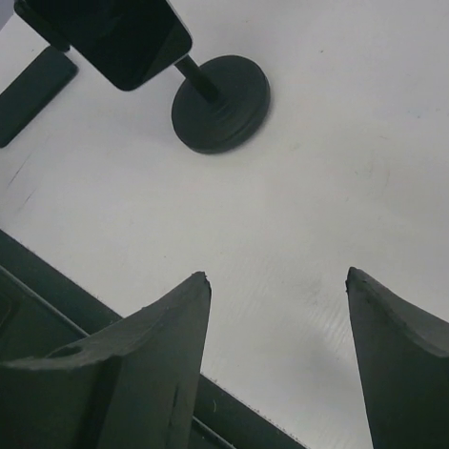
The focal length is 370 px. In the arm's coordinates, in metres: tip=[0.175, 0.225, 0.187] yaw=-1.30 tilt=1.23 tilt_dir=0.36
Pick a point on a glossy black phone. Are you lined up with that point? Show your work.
Glossy black phone: at (131, 38)
Going straight down, the gripper lands at: (330, 322)
Error right in the image: about -0.117 m
Error up in the image: about 0.187 m
Image right, in the arm's axes = (cos(yaw), sin(yaw)) = (cos(-1.30), sin(-1.30)) = (0.267, -0.964)
Image up, in the arm's axes = (-sin(yaw), cos(yaw)) = (0.964, 0.267)
Move = error right * image right + error up * image up = -0.117 * (0.267, -0.964) + 0.187 * (0.964, 0.267) = (0.149, 0.163) m
Target = tip + move = (0.175, 0.225) + (0.149, 0.163) = (0.324, 0.388) m
Length of the move = sqrt(0.149^2 + 0.163^2) = 0.221 m
Lined up (within 0.02 m)? 0.221 >= 0.02, so no
